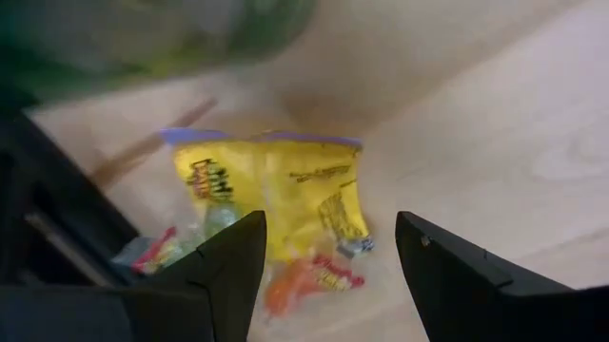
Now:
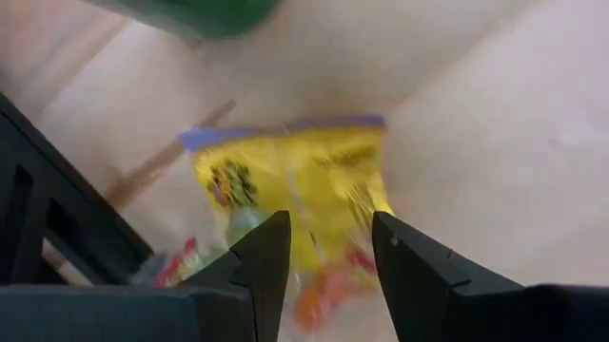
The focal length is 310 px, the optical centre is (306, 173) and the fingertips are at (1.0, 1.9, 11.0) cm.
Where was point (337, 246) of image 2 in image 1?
[308, 245]
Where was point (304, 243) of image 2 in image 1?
[277, 240]
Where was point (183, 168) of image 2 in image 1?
[164, 159]
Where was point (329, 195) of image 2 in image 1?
[303, 201]
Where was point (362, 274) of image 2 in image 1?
[328, 274]
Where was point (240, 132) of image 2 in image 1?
[220, 135]
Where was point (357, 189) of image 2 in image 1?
[330, 199]
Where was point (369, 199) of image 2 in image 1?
[343, 209]
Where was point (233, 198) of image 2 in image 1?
[211, 193]
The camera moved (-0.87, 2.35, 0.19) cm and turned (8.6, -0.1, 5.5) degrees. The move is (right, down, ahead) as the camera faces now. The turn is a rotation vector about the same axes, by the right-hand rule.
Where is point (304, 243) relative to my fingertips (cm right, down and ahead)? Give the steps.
Same point in image 1: (277, 240)
Lens distortion: small
With the camera's turn undone = (277, 240) rotated by (-8.6, 0.1, -5.5) degrees = (285, 293)
Parallax in y = 293 − 243 = 50 px
Pixels from centre = 293 − 173 = 120 px
Depth = (focal length × move down − pixels from centre × move ahead) ÷ parallax = (310 × 2.35 − 120 × 0.19) ÷ 50 = (728.5 − 22.8) ÷ 50 = 705.7 ÷ 50 = 14.1 cm
Right of the camera = (x − centre x) × depth ÷ focal length = (304 − 306) × 14.1 ÷ 310 = -0.1 cm
Down from the camera = (y − centre y) × depth ÷ focal length = (243 − 173) × 14.1 ÷ 310 = 3.2 cm
Offset = (right, down, depth) − fingertips = (-0.1, 3.2, 14.1) − (1.0, 1.9, 11.0) = (-1.1, 1.3, 3.1) cm
Would closing now pinch that exact spot? no
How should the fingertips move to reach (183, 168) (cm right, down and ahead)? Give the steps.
Same point in image 1: (164, 159)
Lens distortion: small
With the camera's turn undone = (164, 159) rotated by (-8.6, 0.1, -5.5) degrees = (165, 219)
Parallax in y = 219 − 168 = 51 px
Pixels from centre = 219 − 173 = 46 px
Depth = (focal length × move down − pixels from centre × move ahead) ÷ parallax = (310 × 2.35 − 46 × 0.19) ÷ 51 = (728.5 − 8.74) ÷ 51 = 719.76 ÷ 51 = 14.1 cm
Right of the camera = (x − centre x) × depth ÷ focal length = (183 − 306) × 14.1 ÷ 310 = -5.6 cm
Down from the camera = (y − centre y) × depth ÷ focal length = (168 − 173) × 14.1 ÷ 310 = -0.2 cm
Offset = (right, down, depth) − fingertips = (-5.6, -0.2, 14.1) − (1.0, 1.9, 11.0) = (-6.6, -2.1, 3.1) cm
Would closing now pinch that exact spot? no
